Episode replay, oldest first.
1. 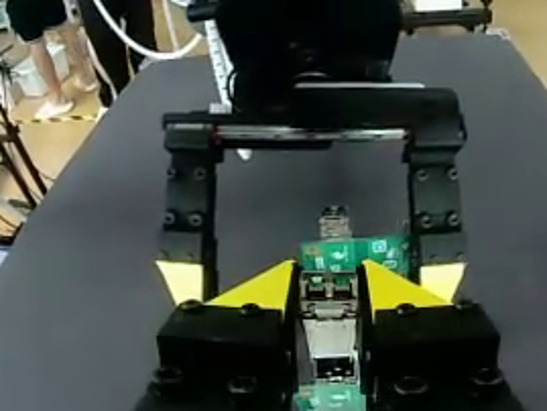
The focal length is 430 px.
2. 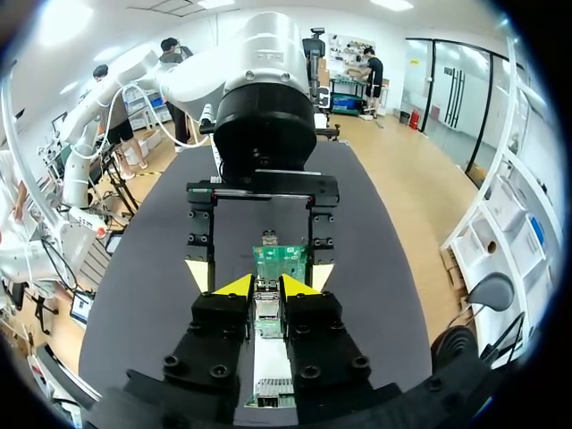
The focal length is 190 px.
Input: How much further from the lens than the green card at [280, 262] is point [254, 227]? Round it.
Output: 20 cm
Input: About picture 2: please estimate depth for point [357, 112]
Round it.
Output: 304 cm
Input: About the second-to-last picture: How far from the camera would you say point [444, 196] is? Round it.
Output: 17 cm
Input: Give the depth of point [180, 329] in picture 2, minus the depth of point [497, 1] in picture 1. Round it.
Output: -222 cm
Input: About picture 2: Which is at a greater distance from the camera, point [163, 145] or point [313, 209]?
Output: Point [163, 145]
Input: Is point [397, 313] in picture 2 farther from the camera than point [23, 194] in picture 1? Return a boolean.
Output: False
